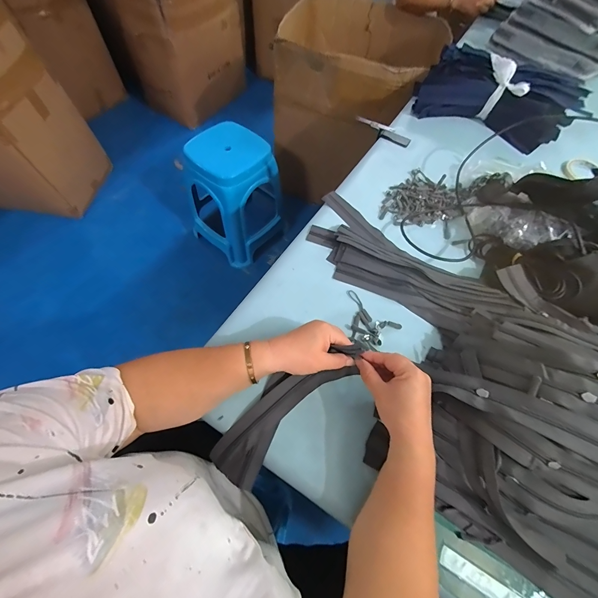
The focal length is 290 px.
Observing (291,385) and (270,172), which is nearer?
(291,385)

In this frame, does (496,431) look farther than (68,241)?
No

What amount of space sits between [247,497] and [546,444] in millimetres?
418

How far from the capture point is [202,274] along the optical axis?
5.109 ft

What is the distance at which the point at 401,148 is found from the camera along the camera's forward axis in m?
0.712

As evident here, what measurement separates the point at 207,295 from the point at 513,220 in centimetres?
140.4

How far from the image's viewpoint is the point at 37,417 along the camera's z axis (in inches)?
9.65

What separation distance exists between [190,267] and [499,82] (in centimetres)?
138.1

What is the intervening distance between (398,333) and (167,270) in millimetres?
1359

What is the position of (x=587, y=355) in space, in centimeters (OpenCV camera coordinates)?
(35.4, 6.9, 36.2)

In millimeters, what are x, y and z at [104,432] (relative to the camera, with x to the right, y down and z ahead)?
(-195, 134, 295)

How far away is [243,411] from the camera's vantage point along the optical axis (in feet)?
1.346

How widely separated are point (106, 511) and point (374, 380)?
0.286 metres

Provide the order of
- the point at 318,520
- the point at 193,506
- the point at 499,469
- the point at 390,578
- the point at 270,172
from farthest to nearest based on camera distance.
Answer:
1. the point at 270,172
2. the point at 318,520
3. the point at 499,469
4. the point at 390,578
5. the point at 193,506

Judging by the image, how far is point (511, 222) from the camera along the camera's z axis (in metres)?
0.530

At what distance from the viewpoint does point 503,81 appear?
69.2 centimetres

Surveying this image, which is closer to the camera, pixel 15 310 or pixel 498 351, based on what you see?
pixel 498 351

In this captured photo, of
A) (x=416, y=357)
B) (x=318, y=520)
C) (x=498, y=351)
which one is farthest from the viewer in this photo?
(x=318, y=520)

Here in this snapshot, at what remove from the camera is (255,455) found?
0.387 m

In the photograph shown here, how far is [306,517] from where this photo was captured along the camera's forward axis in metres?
0.957

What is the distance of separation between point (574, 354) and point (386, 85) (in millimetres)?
1032

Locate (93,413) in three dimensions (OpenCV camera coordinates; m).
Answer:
(-0.200, 0.111, 0.286)

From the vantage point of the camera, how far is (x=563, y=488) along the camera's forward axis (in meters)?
0.340
